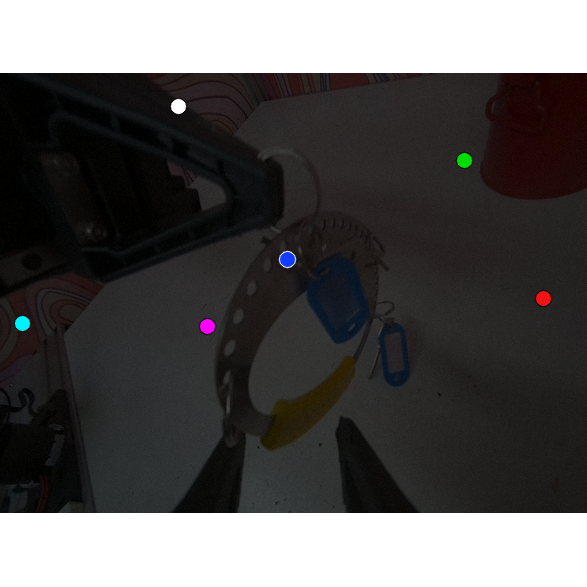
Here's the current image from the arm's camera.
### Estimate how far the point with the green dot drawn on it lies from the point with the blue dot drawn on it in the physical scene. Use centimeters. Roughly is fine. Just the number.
31

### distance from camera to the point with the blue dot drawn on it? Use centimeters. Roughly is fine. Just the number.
8

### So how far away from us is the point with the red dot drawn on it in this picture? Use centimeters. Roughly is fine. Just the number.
19

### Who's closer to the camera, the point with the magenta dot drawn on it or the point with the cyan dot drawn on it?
point with the magenta dot drawn on it

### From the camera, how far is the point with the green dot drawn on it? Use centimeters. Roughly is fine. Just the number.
28

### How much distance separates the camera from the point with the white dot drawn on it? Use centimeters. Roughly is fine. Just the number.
8

